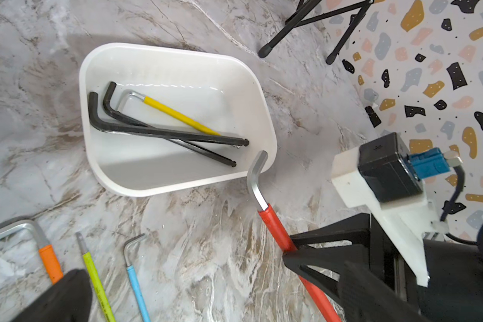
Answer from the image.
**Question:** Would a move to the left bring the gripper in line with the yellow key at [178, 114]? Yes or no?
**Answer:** yes

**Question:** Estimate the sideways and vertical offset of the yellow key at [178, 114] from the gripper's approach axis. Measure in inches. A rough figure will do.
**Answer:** left 2, then down 2

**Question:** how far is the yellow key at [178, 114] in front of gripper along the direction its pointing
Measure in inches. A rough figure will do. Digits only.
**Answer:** 11

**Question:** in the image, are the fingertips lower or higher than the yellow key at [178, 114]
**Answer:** lower

